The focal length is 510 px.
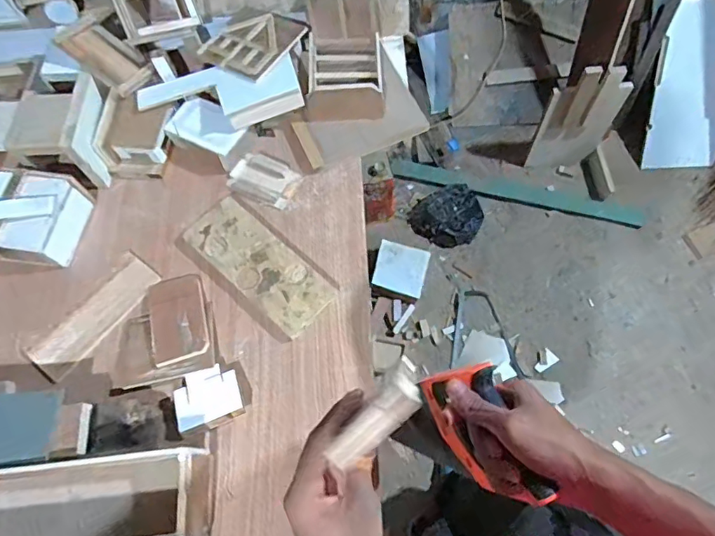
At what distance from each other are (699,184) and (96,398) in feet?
6.072

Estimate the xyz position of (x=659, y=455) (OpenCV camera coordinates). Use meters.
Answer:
(0.808, 0.503, 1.301)

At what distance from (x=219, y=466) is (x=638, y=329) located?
126.6 centimetres

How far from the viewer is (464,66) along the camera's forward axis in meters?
1.736

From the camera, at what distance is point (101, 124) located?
0.824 metres

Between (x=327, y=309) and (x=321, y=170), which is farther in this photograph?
(x=321, y=170)

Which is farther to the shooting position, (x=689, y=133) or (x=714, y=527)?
(x=689, y=133)

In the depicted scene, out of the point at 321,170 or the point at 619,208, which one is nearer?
the point at 321,170

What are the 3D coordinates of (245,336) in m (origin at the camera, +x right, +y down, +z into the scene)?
(-0.157, 0.097, 0.740)

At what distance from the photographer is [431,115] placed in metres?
1.833

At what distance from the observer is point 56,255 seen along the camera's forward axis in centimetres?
78.9

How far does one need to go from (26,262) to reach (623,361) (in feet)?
4.633

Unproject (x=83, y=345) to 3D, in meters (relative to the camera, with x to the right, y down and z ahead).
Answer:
(-0.382, 0.109, 0.757)

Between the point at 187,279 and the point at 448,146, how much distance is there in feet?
3.866

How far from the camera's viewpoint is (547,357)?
4.705ft

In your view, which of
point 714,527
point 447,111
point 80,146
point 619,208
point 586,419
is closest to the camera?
point 714,527

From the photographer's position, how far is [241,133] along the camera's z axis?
2.742ft

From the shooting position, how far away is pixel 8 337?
2.537 ft

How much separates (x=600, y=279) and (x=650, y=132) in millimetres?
569

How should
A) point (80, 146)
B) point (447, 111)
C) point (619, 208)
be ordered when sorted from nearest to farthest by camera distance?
point (80, 146)
point (619, 208)
point (447, 111)

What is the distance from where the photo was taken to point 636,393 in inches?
53.40

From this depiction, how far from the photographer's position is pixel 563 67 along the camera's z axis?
1.666m

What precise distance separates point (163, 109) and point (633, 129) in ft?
5.097
